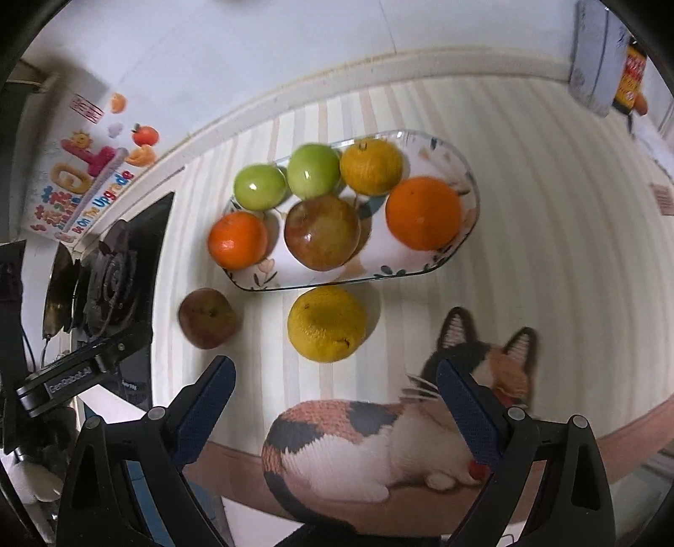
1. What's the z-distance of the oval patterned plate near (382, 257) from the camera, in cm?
Roughly 22.6 centimetres from the viewpoint.
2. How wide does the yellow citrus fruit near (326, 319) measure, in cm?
Probably around 5.9 centimetres.
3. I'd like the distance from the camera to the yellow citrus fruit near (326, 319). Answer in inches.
Estimated at 7.1 inches.
